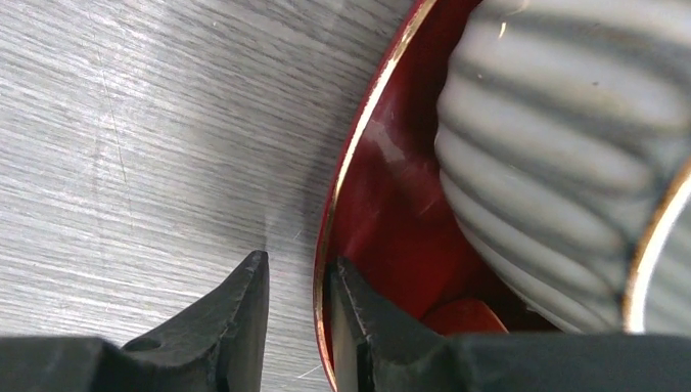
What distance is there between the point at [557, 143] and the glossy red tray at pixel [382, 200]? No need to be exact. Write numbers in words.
Seven centimetres
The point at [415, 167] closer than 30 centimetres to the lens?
Yep
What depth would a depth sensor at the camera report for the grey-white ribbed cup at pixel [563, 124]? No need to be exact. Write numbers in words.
Eight centimetres
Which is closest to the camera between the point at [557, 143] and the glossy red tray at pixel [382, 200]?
The point at [557, 143]
